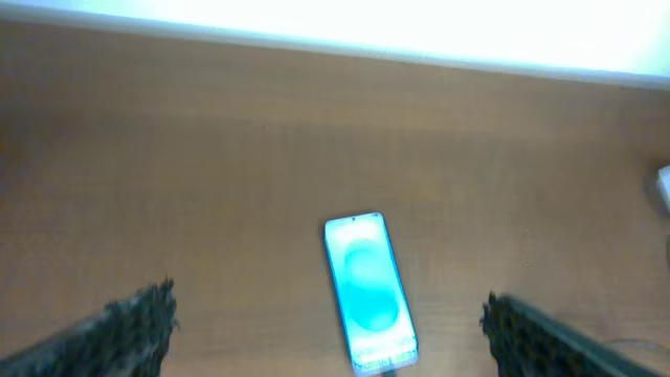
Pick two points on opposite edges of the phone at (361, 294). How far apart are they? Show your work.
Physical size ≈ 7.3 cm
Endpoints: (338, 300), (401, 285)
Size in the image = √((401 - 338)² + (300 - 285)²) = 65 px
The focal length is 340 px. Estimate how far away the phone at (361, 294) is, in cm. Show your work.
Depth = focal length × physical size / size in the image = 340 × 7.3 / 65 = 38.2 cm
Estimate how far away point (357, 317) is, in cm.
36.1
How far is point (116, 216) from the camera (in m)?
0.36
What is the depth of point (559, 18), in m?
0.48
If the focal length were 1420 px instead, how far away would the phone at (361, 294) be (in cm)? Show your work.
Depth = focal length × physical size / size in the image = 1420 × 7.3 / 65 = 159.5 cm
